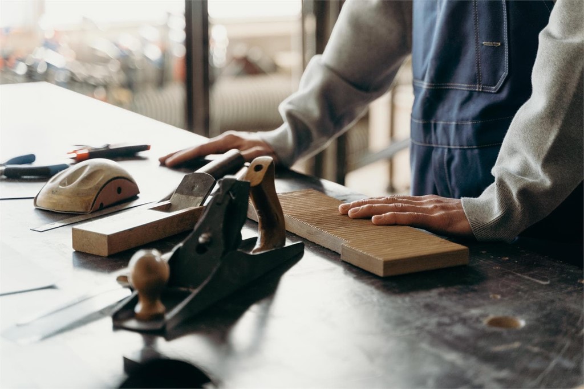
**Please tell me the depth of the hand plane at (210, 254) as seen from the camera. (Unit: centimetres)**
about 126.7 centimetres

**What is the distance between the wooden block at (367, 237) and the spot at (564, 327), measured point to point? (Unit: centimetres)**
about 32.3 centimetres

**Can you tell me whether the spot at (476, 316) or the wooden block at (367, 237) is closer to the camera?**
the spot at (476, 316)

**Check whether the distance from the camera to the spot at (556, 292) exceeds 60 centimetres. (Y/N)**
Y

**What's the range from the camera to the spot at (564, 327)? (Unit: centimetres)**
about 121.6 centimetres

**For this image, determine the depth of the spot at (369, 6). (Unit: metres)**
about 2.139 metres

